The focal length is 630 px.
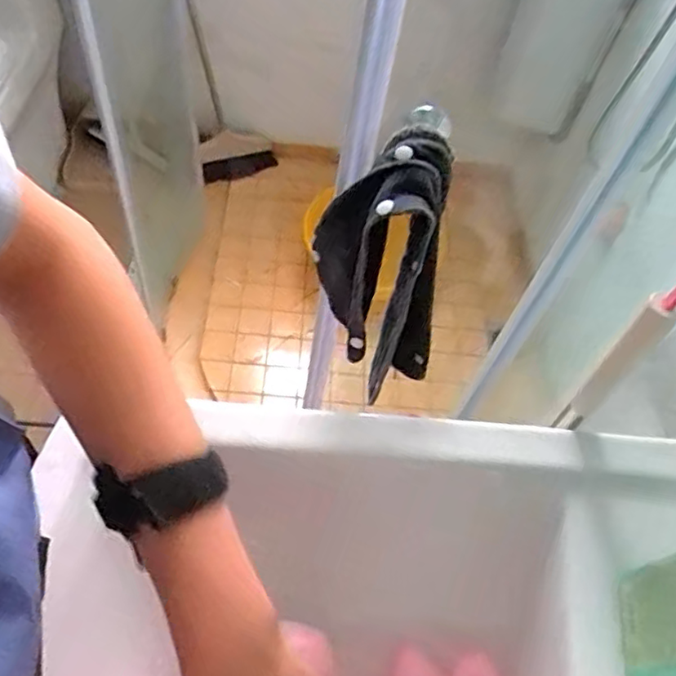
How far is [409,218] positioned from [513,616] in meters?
0.30

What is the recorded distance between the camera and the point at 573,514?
460mm

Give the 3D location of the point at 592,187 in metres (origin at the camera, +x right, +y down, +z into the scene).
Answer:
(0.399, -0.236, 0.988)

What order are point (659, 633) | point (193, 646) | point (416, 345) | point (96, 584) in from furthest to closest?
point (416, 345)
point (96, 584)
point (659, 633)
point (193, 646)

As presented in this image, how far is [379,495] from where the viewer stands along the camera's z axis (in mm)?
458

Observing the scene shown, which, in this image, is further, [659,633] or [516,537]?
[516,537]

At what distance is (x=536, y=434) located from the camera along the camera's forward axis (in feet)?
1.57

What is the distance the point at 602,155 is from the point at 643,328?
62.4 centimetres

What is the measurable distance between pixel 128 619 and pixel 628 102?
0.84 meters

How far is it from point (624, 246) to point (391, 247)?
1196mm

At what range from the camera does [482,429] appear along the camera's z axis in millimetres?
473

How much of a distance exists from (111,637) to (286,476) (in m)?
0.16

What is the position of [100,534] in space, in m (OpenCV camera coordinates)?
(-0.166, 0.137, 0.440)

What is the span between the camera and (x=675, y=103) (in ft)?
2.99

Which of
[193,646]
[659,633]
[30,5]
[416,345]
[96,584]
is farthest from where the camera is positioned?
[30,5]

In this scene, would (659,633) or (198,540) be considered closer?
(198,540)

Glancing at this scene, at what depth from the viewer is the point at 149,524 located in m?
0.29

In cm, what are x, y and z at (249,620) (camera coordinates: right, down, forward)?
(-4.2, 13.3, 29.6)

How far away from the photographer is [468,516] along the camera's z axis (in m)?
0.46

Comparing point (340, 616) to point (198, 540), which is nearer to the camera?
point (198, 540)

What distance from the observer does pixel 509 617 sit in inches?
18.52

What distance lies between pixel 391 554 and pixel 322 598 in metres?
0.06

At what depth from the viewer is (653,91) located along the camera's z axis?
859mm
